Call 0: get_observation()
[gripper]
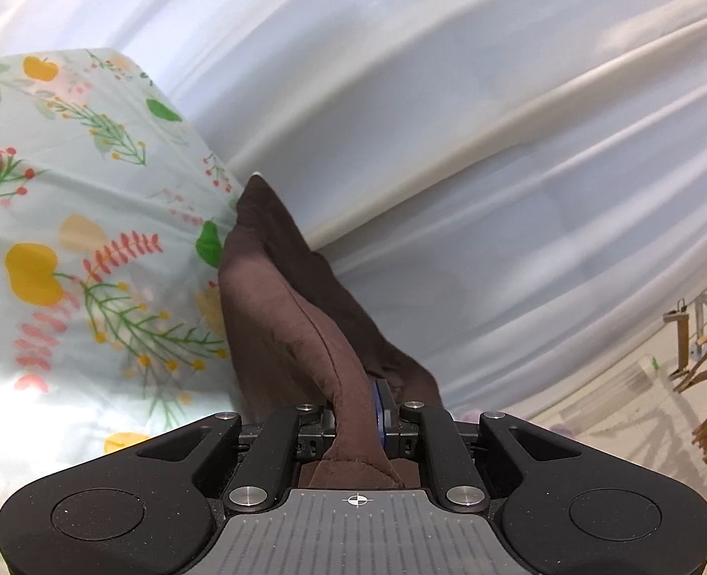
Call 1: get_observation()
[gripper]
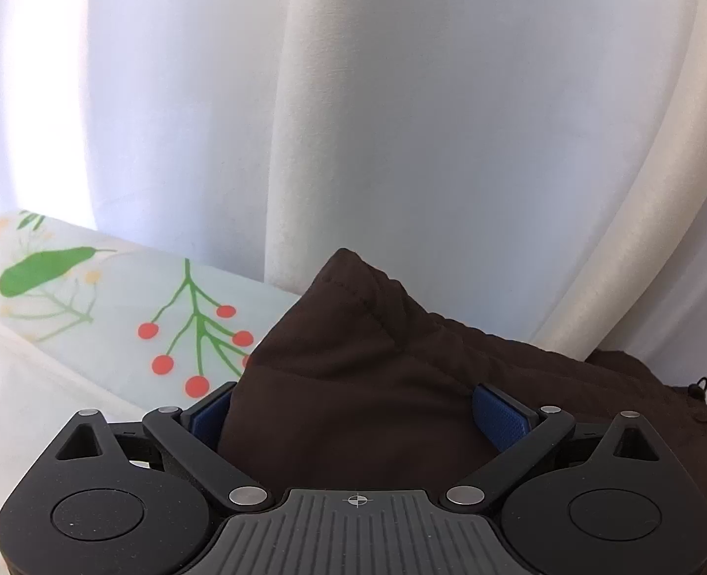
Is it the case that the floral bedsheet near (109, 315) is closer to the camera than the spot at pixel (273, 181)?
Yes.
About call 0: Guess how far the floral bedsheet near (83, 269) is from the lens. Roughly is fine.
256 mm.
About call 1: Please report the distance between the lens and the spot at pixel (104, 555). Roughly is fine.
35 mm.
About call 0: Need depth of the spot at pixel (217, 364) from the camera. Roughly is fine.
348 mm.
